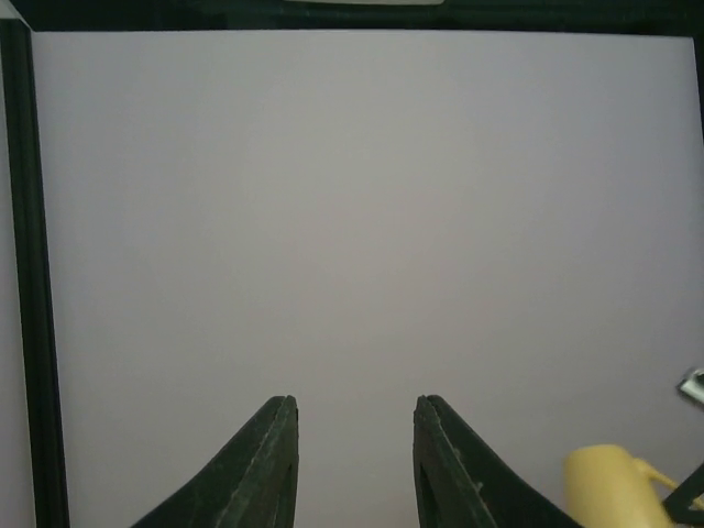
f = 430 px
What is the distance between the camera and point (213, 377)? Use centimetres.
66.4

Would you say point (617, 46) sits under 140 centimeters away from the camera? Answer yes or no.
yes

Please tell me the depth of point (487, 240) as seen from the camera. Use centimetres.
74.5

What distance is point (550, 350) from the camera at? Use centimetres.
76.5

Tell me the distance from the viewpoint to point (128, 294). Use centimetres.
64.4

